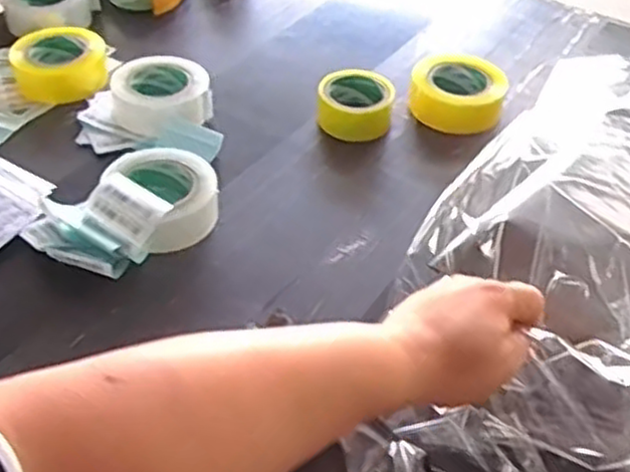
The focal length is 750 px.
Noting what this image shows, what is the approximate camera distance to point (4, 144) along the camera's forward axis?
32.21 inches

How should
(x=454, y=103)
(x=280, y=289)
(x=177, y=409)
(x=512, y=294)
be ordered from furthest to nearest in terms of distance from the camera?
(x=454, y=103), (x=280, y=289), (x=512, y=294), (x=177, y=409)

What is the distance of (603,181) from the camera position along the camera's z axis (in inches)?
27.18

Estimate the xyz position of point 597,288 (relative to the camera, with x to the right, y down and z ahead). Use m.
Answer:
(0.204, 0.038, 0.547)

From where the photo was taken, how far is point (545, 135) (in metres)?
0.743

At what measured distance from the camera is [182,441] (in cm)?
34.5

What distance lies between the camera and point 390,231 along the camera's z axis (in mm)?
819

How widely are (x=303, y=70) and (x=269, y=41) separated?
80 millimetres

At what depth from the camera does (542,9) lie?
3.828ft

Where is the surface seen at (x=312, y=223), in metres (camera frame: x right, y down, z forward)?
(-0.002, -0.014, 0.814)

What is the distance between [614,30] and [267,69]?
0.532 meters

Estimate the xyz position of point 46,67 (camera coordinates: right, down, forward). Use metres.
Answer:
(-0.305, -0.192, 0.850)

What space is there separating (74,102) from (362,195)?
353mm

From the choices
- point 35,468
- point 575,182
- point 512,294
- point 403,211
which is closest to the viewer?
point 35,468

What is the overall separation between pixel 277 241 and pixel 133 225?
0.161 meters

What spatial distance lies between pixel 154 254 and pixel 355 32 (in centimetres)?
51.0

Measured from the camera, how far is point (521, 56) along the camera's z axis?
1.058m

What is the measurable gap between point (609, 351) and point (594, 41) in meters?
0.780

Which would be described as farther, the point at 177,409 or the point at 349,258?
the point at 349,258

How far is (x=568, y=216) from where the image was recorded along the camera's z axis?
0.630 meters

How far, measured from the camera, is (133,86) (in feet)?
2.871

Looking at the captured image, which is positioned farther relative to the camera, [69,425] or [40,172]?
[40,172]
